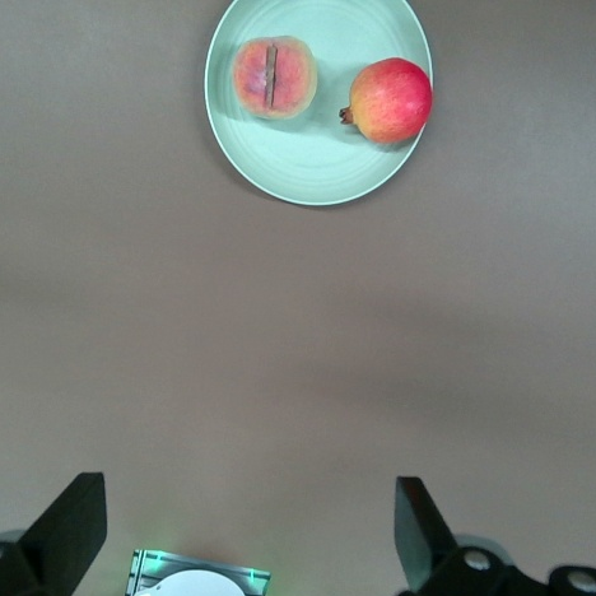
The forward offset of the pomegranate at column 392, row 99 from the gripper's fingertips along the gripper's axis is 30.6 cm.
With respect to the fingers, the pomegranate at column 392, row 99 is located on the right.
In the pointing direction, the distance still to close between the jaws and the green plate at column 316, row 166 is 38.7 cm.
Along its own axes, the gripper should go toward the green plate at column 316, row 166 by 4.6 cm right and 16.8 cm up.
